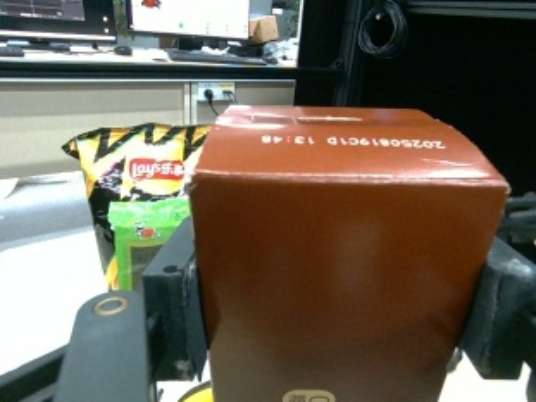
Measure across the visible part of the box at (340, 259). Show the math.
Real size ≈ 5.6 cm
Endpoints: (197, 259), (483, 259)
Size in the image = 483 - 197 = 286 px
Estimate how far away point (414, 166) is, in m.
0.068
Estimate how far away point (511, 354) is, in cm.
7.5
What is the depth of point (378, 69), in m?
1.387
